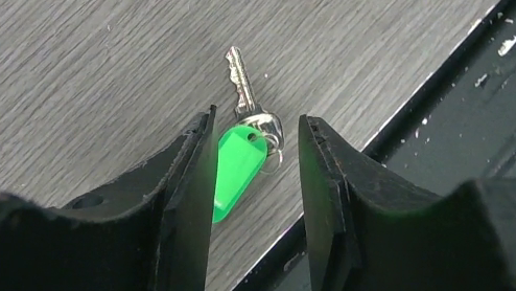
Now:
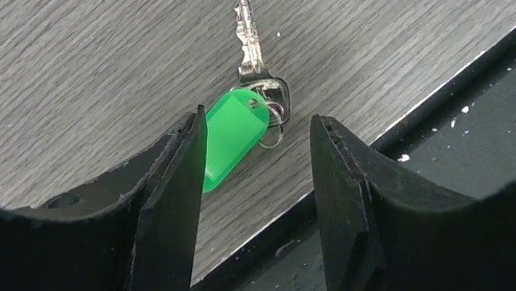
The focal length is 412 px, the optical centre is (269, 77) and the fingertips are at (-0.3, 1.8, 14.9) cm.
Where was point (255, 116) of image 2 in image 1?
[255, 148]
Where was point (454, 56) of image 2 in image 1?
[411, 78]
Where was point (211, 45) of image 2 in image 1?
[209, 91]
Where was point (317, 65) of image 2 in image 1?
[301, 98]
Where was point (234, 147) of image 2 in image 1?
[239, 177]
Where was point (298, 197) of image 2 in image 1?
[298, 214]
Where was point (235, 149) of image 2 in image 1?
[240, 178]
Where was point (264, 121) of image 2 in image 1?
[263, 151]
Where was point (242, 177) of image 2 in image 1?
[248, 203]
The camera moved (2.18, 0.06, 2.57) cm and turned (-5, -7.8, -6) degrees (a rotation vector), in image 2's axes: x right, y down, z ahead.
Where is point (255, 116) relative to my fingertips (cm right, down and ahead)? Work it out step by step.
Same point in image 1: (255, 148)
Lens distortion: small
With the camera's turn undone = (255, 148) rotated by (5, 7.8, 6) degrees = (306, 113)
Disparity in x = 306 − 255 = 51 px
Pixels from centre = 306 − 269 = 37 px
Depth = (focal length × move right − pixels from centre × move ahead) / disparity = (412 × 2.18 − 37 × 2.57) / 51 = (898.16 − 95.09) / 51 = 803.07 / 51 = 15.7 cm
Right of the camera = (x − centre x) × depth / focal length = (255 − 269) × 15.7 / 412 = -0.5 cm
Down from the camera = (y − centre y) × depth / focal length = (116 − 77) × 15.7 / 412 = 1.5 cm
From the fingertips = (right, down, depth) − fingertips = (-0.5, 1.5, 15.7) − (-0.3, 1.8, 14.9) = (-0.2, -0.3, 0.8) cm
Would closing now pinch that exact spot? maybe
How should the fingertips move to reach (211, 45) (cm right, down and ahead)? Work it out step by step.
Same point in image 1: (209, 91)
Lens distortion: small
With the camera's turn undone = (209, 91) rotated by (5, 7.8, 6) degrees = (266, 52)
Disparity in x = 266 − 211 = 55 px
Pixels from centre = 266 − 269 = -3 px
Depth = (focal length × move right − pixels from centre × move ahead) / disparity = (412 × 2.18 − (-3) × 2.57) / 55 = (898.16 − (-7.71)) / 55 = 905.87 / 55 = 16.5 cm
Right of the camera = (x − centre x) × depth / focal length = (211 − 269) × 16.5 / 412 = -2.3 cm
Down from the camera = (y − centre y) × depth / focal length = (45 − 77) × 16.5 / 412 = -1.3 cm
From the fingertips = (right, down, depth) − fingertips = (-2.3, -1.3, 16.5) − (-0.3, 1.8, 14.9) = (-2.0, -3.1, 1.6) cm
Would closing now pinch that exact spot? no
